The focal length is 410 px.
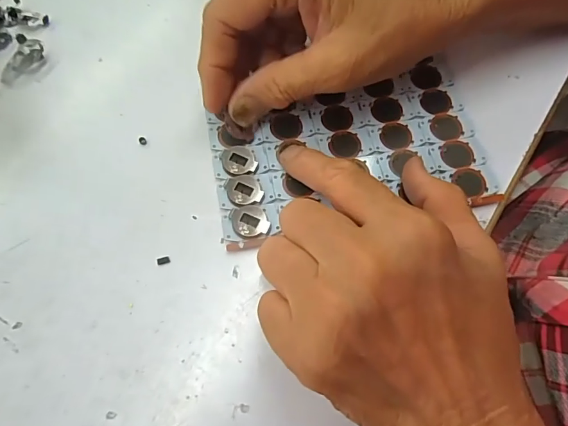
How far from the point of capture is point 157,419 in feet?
0.608

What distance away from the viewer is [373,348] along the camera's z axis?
5.81 inches

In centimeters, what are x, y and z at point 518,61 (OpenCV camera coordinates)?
(14.6, -9.5, 25.9)

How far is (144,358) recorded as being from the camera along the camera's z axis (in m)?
0.194

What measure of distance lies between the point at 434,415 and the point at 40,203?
0.213 metres

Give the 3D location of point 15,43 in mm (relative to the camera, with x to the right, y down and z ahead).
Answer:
(-166, -104, 256)

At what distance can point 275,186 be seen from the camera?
0.226 m

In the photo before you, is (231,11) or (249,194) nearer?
(231,11)

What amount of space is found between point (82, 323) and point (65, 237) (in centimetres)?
4.6

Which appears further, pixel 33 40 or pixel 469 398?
pixel 33 40

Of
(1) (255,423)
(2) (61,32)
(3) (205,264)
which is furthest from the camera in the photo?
(2) (61,32)

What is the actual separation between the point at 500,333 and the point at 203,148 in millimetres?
171

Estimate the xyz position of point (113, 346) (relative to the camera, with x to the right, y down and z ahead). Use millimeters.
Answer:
(-81, 63, 196)

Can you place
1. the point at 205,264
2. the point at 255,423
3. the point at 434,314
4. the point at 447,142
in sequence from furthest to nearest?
1. the point at 447,142
2. the point at 205,264
3. the point at 255,423
4. the point at 434,314

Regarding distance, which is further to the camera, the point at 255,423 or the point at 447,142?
the point at 447,142

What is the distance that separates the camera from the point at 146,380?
0.626ft

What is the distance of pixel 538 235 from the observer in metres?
0.257

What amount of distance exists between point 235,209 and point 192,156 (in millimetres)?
43

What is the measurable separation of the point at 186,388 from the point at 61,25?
234 millimetres

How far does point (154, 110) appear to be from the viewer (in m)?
0.245

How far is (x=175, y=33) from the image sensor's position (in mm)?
269

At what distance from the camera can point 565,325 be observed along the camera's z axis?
21.1 cm
